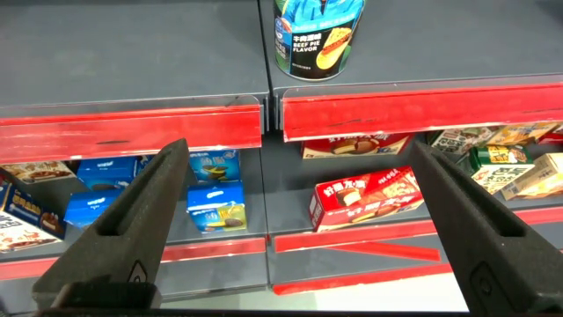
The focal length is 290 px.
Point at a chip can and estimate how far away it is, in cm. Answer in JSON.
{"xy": [315, 25], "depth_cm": 20.7}
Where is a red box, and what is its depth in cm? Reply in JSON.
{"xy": [361, 198], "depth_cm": 52.3}
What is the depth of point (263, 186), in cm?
64.7
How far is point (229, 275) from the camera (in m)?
0.925
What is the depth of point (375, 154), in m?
0.695
